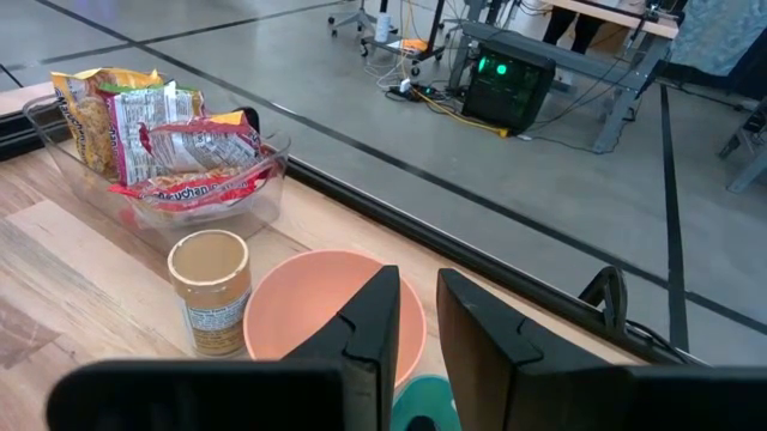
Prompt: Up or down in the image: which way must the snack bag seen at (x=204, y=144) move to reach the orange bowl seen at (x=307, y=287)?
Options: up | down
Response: down

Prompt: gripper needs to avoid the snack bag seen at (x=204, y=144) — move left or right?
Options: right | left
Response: right

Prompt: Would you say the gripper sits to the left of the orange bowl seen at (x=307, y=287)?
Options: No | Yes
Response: No

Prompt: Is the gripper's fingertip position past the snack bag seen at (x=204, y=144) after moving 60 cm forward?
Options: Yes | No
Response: Yes

